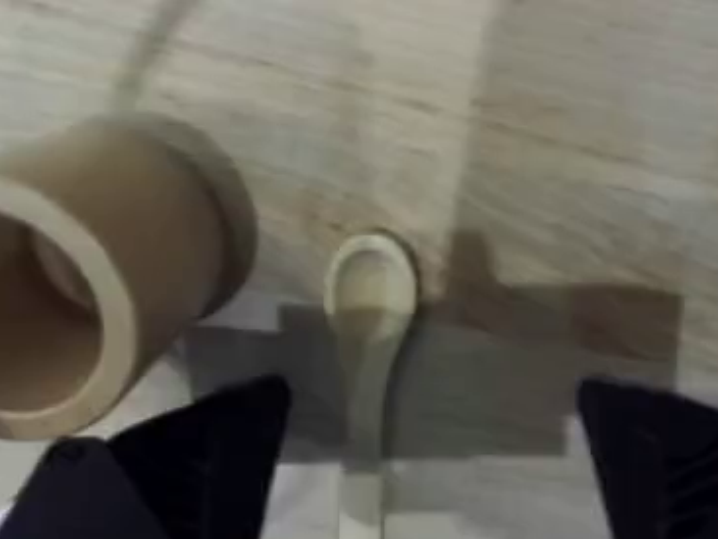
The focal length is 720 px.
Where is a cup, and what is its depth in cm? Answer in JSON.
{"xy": [24, 275], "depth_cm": 17.9}
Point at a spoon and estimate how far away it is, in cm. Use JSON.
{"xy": [365, 363], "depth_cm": 20.4}
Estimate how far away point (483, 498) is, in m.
0.224
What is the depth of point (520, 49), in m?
0.171
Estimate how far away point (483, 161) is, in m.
0.182
